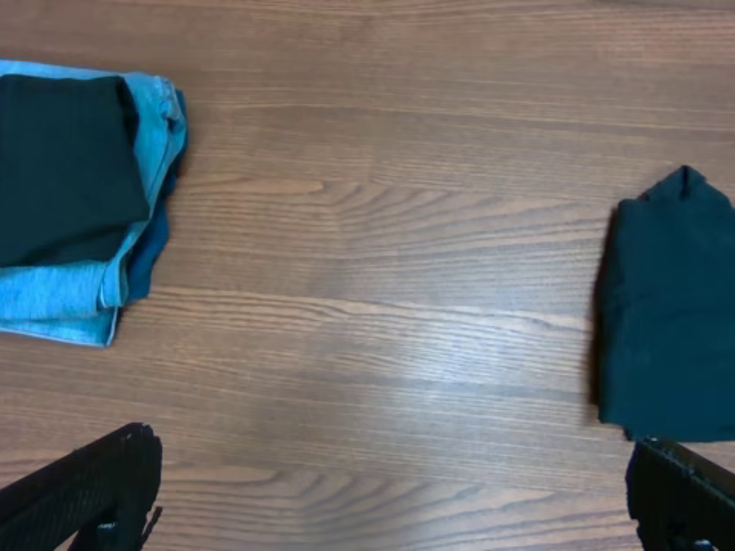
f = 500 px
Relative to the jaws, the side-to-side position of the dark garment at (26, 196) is thirty centimetres left.
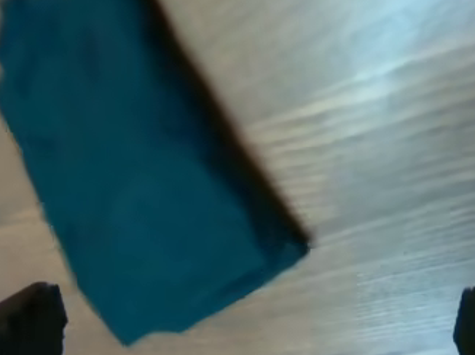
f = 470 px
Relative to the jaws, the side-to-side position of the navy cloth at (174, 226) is six centimetres left.
